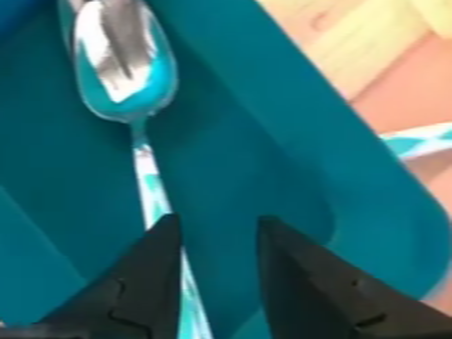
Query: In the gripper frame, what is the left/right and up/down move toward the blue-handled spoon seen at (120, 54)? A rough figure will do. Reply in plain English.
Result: I'd say 34 mm left and 32 mm up.
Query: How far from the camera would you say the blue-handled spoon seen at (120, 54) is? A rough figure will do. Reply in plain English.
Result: That's 177 mm.
